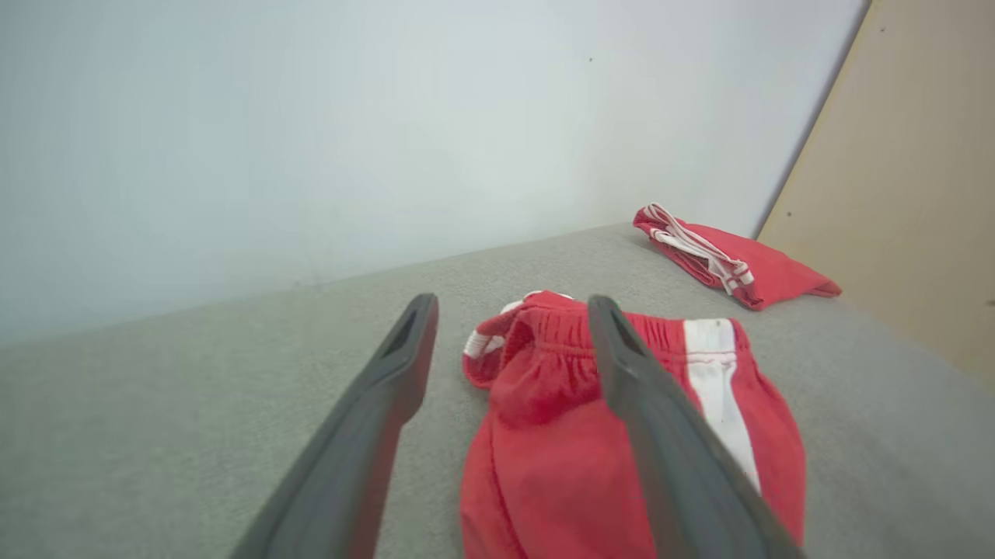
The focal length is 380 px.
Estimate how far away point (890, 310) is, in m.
0.785
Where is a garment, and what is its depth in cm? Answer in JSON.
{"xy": [734, 262], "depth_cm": 38.3}
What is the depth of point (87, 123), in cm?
31.1
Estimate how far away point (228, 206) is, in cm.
40.5
